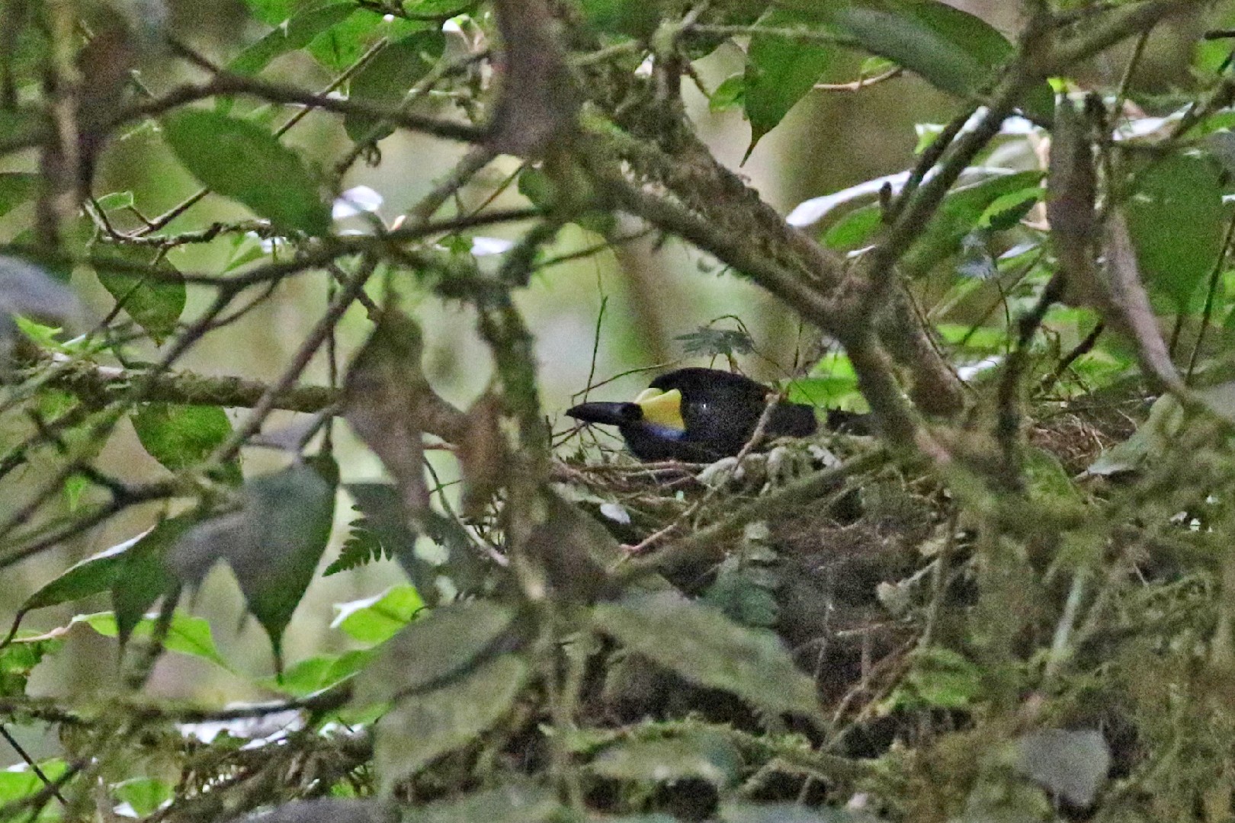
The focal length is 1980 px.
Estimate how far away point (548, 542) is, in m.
0.864
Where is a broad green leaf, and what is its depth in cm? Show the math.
Position in the image: (710, 651)
Opposite edges: (601, 603), (816, 697)
Apparent size = √((816 - 601)² + (697 - 603)²) = 235 px
Actual size ≈ 10.0 cm
Depth = focal length · actual size / apparent size = 1980 · 10.0 / 235 = 84.3 cm
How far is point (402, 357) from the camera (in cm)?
87.8
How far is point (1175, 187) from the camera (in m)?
1.016
